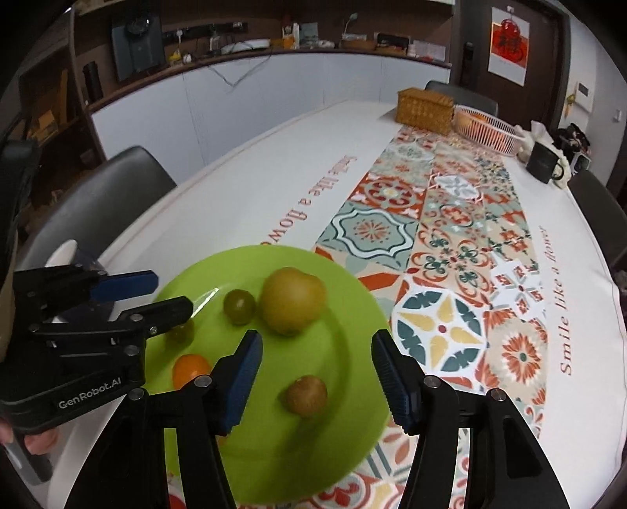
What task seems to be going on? Handling fruit on a plate with grippers
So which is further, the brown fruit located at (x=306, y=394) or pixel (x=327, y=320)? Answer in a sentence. That's pixel (x=327, y=320).
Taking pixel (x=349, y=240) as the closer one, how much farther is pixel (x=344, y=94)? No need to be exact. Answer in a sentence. Pixel (x=344, y=94) is farther by 1159 mm.
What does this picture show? Black gripper jaws reach toward a green plate of small round fruits on a white table with a patterned tile-style runner, with chairs, a basket and a cluttered counter beyond.
